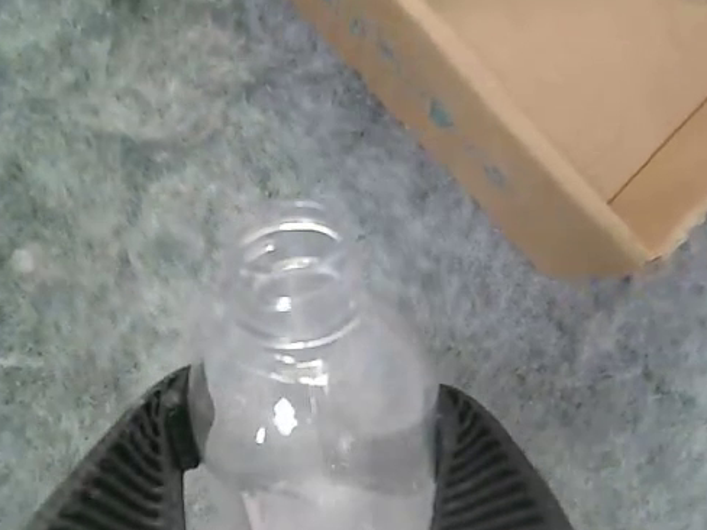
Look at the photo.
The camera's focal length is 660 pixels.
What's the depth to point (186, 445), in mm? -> 118 mm
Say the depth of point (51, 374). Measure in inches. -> 7.5 in
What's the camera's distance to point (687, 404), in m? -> 0.222 m
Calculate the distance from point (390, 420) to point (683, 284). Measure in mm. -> 148 mm
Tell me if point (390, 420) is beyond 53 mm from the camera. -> Yes
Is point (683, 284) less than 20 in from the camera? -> Yes
